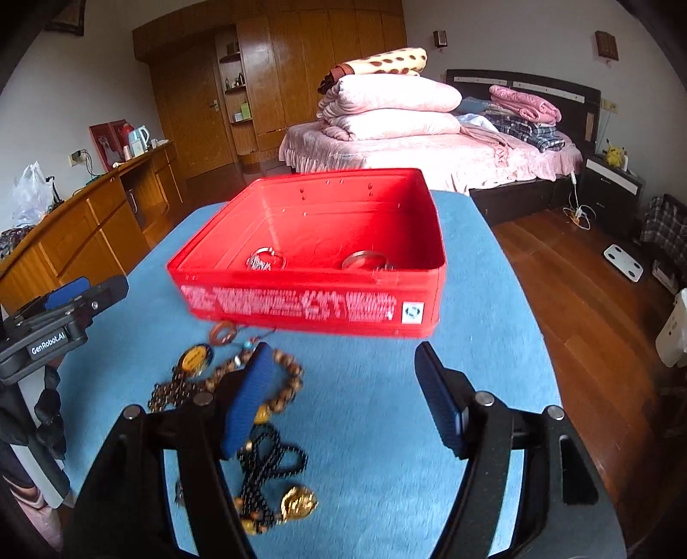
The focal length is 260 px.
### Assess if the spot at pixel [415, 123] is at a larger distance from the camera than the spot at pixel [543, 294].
yes

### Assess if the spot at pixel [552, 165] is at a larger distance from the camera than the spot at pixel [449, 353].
yes

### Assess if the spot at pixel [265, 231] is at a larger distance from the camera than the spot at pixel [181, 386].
yes

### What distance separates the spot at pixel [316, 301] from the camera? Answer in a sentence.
From the viewpoint of this photo, the spot at pixel [316, 301] is 19.4 cm away.

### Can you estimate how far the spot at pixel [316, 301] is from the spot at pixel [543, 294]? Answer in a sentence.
The spot at pixel [543, 294] and the spot at pixel [316, 301] sit about 107.4 cm from each other.

